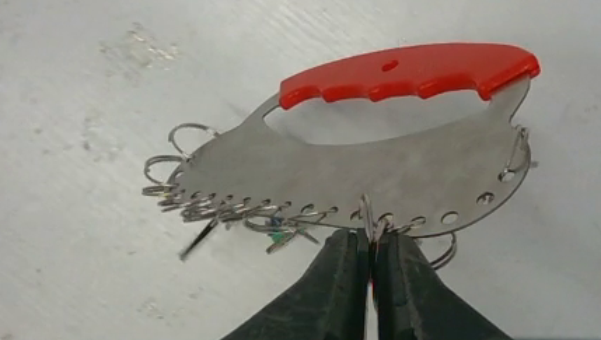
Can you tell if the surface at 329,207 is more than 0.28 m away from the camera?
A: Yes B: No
B

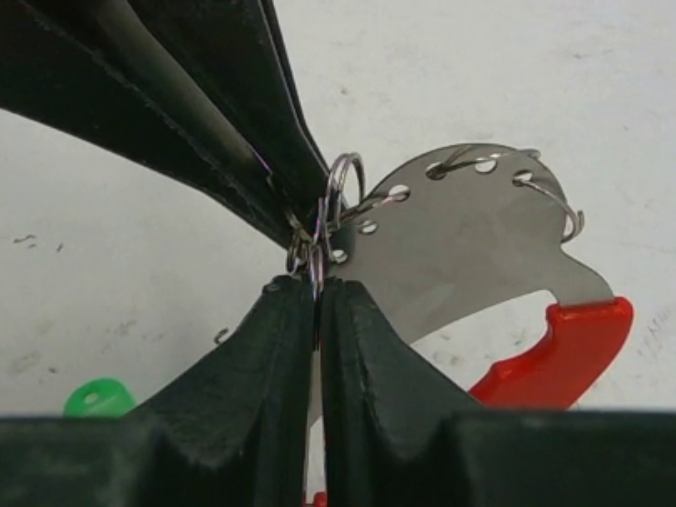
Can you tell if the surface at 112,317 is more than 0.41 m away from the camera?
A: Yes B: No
B

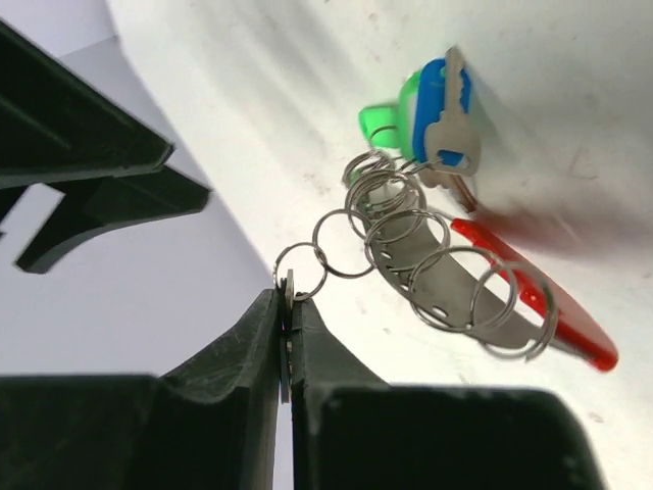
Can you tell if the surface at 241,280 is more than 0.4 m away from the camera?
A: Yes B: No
A

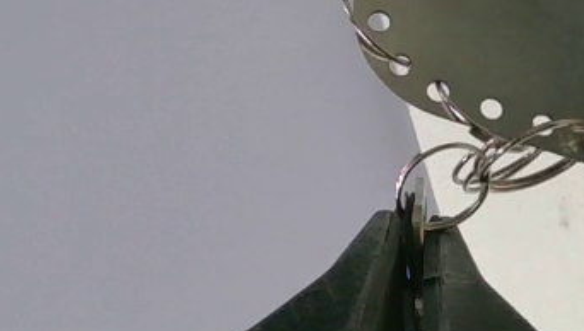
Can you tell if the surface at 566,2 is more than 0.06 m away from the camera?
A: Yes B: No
A

